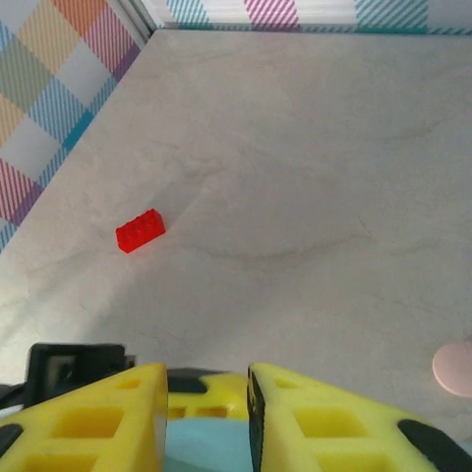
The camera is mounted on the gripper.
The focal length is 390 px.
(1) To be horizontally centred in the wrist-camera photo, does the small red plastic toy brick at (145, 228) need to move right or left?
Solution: right
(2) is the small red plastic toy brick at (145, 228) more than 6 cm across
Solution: no
